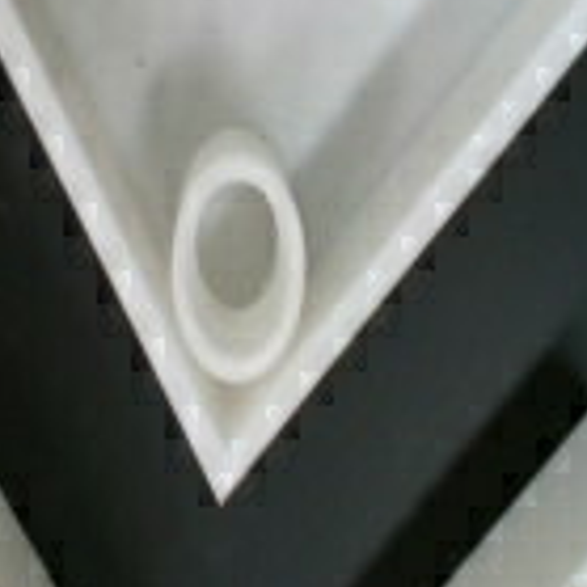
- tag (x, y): not in this picture
